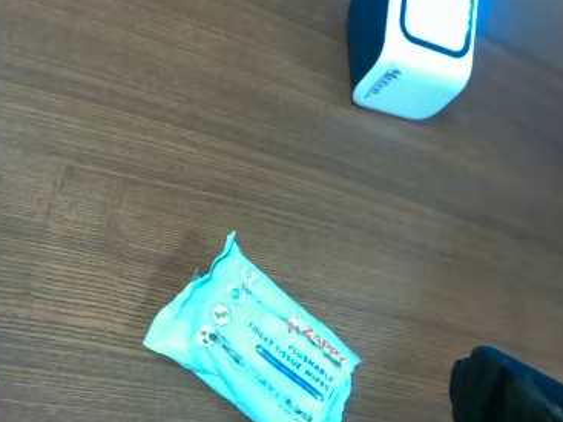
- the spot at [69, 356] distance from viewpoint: 25.9 cm
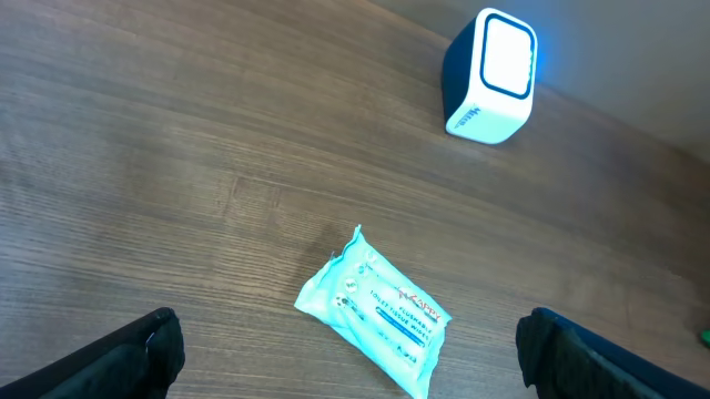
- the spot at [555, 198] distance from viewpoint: 46.0 cm
